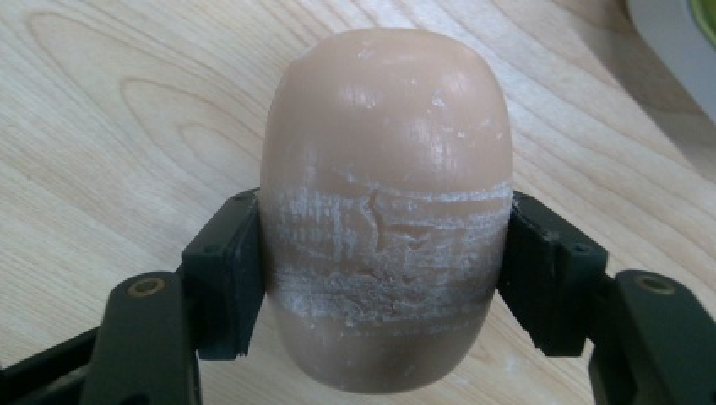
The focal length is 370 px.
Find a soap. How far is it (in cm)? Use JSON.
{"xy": [387, 210], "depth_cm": 6.9}
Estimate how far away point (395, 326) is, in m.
0.077
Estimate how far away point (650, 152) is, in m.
0.134
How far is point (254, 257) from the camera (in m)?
0.081
